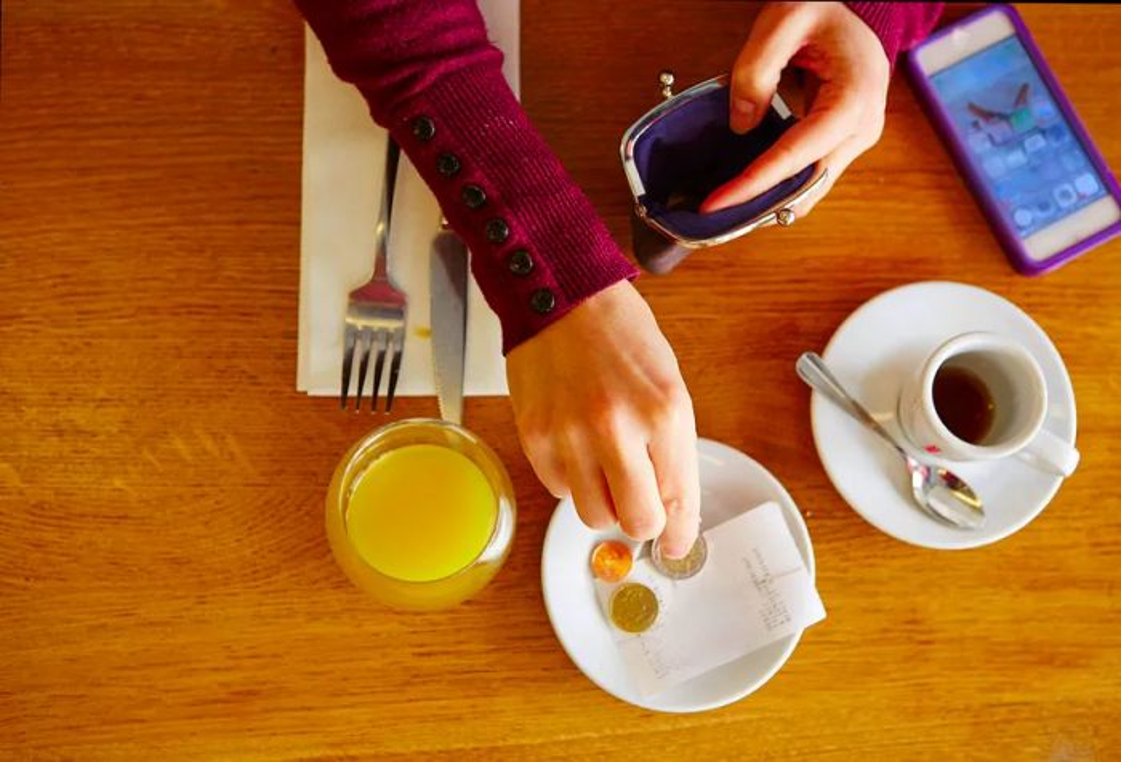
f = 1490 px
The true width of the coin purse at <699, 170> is 8.6 cm.
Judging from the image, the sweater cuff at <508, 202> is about 12.0 cm long.
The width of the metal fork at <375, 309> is 2.8 cm.
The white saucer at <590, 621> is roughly 12.9 cm across.
